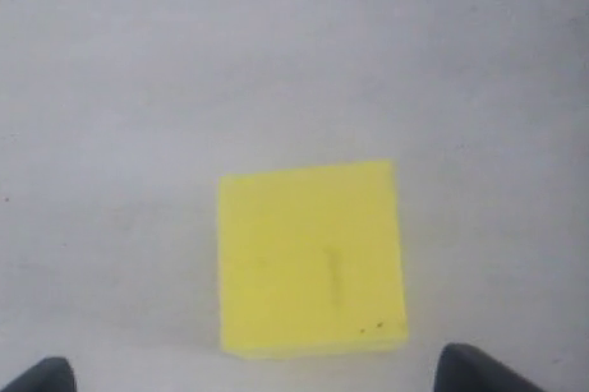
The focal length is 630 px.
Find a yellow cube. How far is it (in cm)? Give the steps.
Position in the image: (309, 235)
Edge pixels: (221, 268), (399, 253)
Size in pixels = sqrt((399 - 221)^2 + (268 - 253)^2) = 179 px
Actual size: about 6.2 cm
Depth = focal length * actual size / size in pixels = 630 * 6.2 / 179 = 21.8 cm
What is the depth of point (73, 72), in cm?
32.1
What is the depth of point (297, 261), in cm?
21.8
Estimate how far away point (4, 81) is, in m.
0.325
